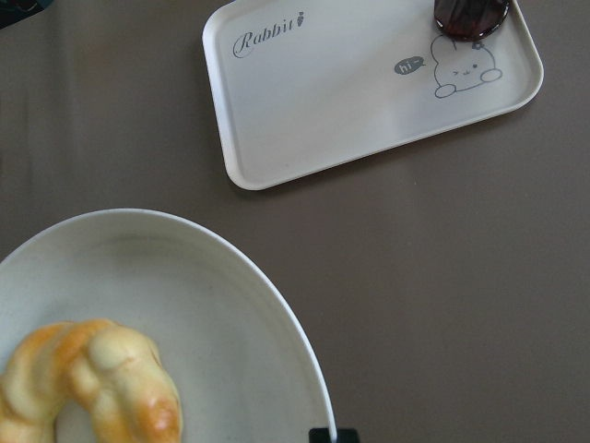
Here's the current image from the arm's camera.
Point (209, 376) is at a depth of 19.8 cm.
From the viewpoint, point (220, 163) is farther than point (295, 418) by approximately 29.0 cm.
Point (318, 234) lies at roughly 41.7 cm from the camera.
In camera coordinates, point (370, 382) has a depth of 38.0 cm.
